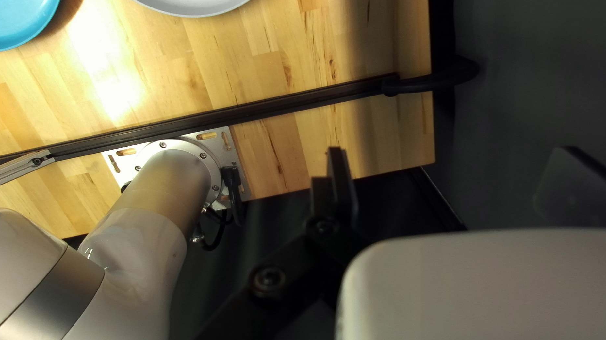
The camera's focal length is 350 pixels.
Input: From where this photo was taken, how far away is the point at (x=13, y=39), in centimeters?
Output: 40.6 centimeters
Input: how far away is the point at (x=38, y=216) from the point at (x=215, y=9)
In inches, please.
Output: 17.0 inches
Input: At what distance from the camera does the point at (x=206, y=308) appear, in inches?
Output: 24.7 inches
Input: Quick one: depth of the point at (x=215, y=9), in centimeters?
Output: 39.5 centimeters
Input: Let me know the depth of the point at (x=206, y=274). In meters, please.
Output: 0.691 meters
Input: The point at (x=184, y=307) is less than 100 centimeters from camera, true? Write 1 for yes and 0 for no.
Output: 1
